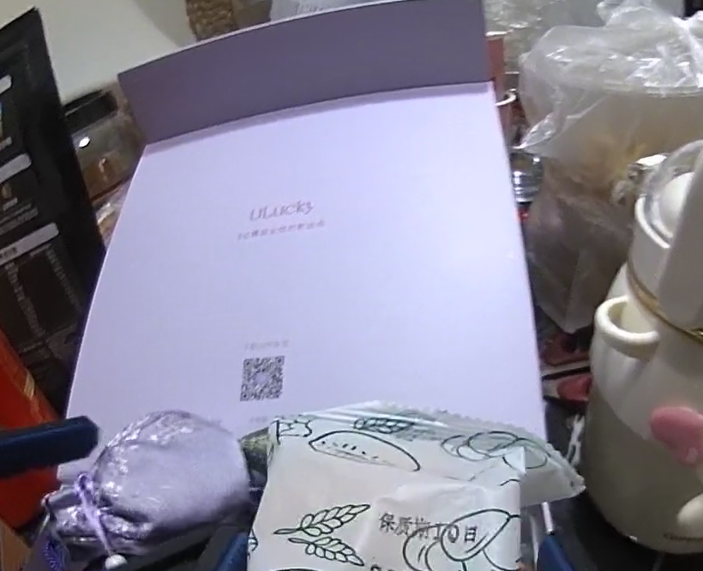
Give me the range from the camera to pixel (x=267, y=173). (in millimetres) 279 millimetres
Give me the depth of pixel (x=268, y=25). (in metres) 0.277 metres
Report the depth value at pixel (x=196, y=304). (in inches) 9.6 inches
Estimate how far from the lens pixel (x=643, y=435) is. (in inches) 5.9 inches
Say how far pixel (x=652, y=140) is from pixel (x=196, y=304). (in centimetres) 23.4 centimetres
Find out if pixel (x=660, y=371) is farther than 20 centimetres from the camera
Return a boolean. false
